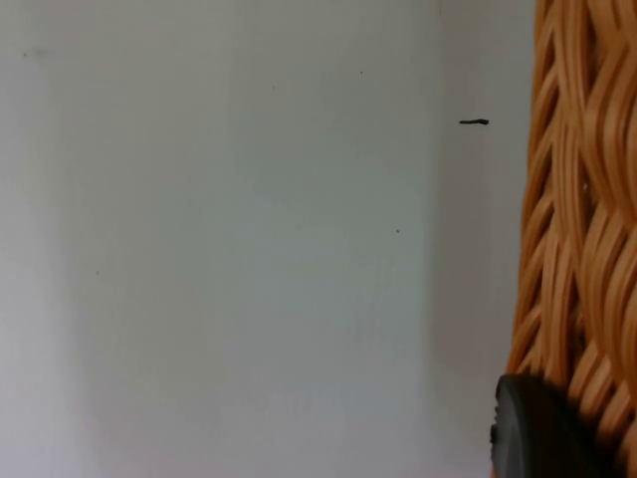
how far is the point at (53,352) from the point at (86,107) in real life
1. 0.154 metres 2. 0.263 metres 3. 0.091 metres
3
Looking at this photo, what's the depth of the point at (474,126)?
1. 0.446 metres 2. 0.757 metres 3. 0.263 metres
3
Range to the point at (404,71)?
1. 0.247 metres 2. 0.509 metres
1
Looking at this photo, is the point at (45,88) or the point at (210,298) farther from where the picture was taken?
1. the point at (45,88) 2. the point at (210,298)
2
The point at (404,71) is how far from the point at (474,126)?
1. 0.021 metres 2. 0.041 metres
2
